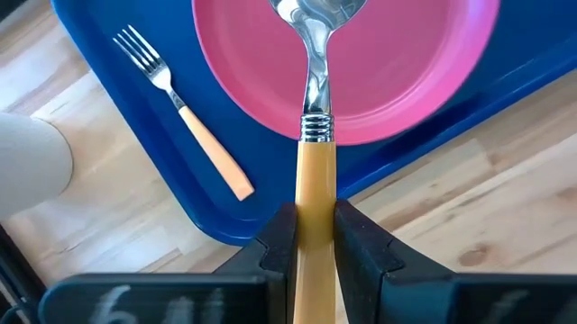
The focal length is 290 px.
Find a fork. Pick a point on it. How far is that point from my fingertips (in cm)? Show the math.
Where the fingertips would meet: pixel (317, 215), depth ~ 11.0 cm
Fork: pixel (145, 58), depth ~ 29.4 cm
Ahead = object depth - fingertip depth = 29.4 - 11.0 = 18.4 cm
Right of the fingertips ~ -15.7 cm
Down from the fingertips ~ -12.7 cm
Distance = sqrt(ahead**2 + right**2 + down**2) = sqrt(18.4**2 + (-15.7)**2 + (-12.7)**2) = 27.3 cm
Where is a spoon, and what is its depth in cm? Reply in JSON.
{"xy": [315, 17], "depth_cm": 9.7}
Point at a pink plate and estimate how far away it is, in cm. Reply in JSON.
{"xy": [406, 50], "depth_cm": 26.7}
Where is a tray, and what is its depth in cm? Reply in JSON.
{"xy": [529, 57], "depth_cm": 26.8}
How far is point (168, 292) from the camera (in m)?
0.035
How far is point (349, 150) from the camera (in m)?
0.294
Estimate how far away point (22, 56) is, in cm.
31.2
